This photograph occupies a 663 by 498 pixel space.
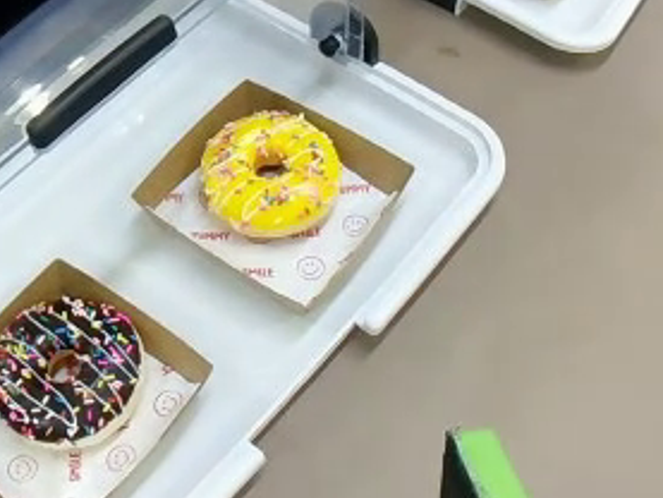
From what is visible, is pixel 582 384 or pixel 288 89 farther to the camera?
pixel 288 89

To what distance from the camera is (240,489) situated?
1.615 ft

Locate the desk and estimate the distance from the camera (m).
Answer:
(606, 290), 0.572 m

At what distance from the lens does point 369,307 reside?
1.733 feet

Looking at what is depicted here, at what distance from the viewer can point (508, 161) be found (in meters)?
0.62

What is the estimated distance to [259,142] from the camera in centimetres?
57.6

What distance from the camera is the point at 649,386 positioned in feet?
1.76

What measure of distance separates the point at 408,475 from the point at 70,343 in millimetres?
214

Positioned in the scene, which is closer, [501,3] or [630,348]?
[630,348]

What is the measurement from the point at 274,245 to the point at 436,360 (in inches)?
5.02

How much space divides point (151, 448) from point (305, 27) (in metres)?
0.34

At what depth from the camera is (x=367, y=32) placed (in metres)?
0.61

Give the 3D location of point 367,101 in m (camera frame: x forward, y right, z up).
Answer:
(0.624, 0.027, 0.106)

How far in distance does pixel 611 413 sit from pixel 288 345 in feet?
0.69

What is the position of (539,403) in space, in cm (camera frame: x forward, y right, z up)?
(52.9, 13.2, -9.6)

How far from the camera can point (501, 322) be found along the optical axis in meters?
0.56

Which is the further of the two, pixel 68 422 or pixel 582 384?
pixel 582 384

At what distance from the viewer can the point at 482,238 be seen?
1.929ft
